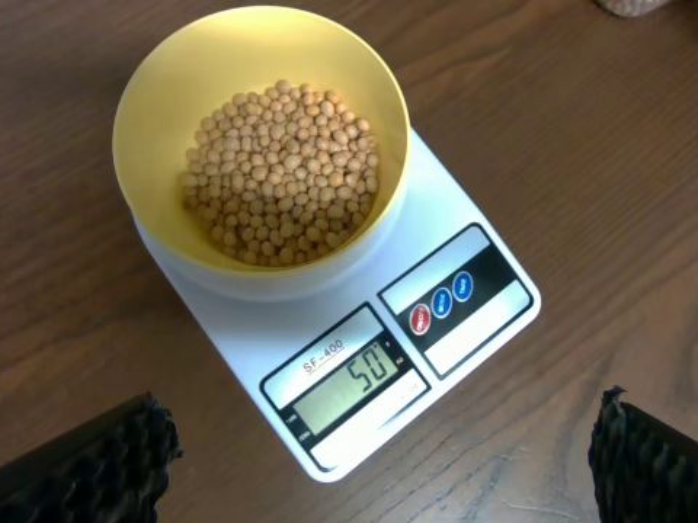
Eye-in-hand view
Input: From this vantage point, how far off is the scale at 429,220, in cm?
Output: 24.9 centimetres
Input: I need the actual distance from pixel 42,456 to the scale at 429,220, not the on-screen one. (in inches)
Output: 8.0 inches
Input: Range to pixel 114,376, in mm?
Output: 254 millimetres
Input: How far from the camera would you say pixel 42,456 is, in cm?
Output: 7.2 centimetres
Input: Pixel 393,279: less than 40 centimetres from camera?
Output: Yep
